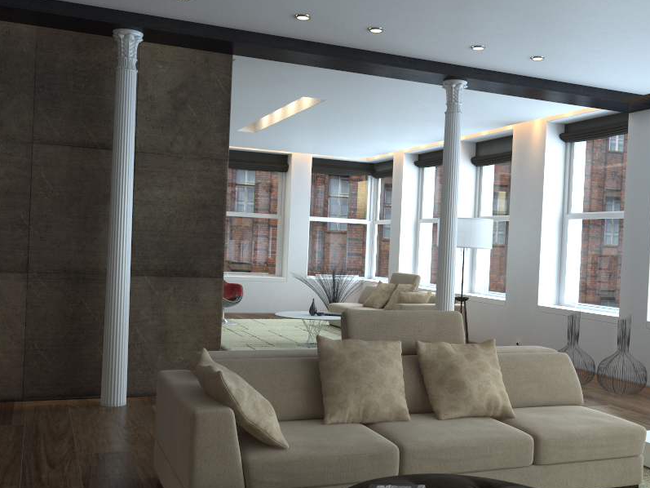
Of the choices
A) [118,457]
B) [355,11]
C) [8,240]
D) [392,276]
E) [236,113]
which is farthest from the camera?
[392,276]

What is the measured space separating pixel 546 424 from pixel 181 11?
12.6 feet

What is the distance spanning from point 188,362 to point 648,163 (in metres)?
5.09

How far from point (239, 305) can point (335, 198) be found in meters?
2.88

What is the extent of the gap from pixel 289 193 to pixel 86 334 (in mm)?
8054

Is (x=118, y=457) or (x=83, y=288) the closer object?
(x=118, y=457)

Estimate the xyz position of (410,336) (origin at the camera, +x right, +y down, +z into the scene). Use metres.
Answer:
(0.50, 0.54, 4.23)

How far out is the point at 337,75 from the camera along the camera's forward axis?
7184 mm

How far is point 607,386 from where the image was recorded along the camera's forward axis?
7082 millimetres

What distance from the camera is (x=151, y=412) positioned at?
5.46 metres

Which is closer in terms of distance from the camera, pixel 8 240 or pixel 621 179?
pixel 8 240

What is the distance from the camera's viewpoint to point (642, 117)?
7.61 metres

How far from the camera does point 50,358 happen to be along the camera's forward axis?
5.73m

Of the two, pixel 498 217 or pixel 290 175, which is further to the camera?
pixel 290 175

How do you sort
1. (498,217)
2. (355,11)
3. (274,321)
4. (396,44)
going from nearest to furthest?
(355,11) → (396,44) → (498,217) → (274,321)

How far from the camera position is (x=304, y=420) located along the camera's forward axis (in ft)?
12.4

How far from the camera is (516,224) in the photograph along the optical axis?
958 centimetres

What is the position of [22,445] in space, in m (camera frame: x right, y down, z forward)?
(-1.86, 1.24, 4.50)

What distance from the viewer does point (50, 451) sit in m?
4.38

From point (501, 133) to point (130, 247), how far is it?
6.20 m

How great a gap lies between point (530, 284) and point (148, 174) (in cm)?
534

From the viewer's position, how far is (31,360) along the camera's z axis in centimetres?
568

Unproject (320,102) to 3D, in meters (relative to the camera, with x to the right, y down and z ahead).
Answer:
(-0.05, -1.67, 8.57)
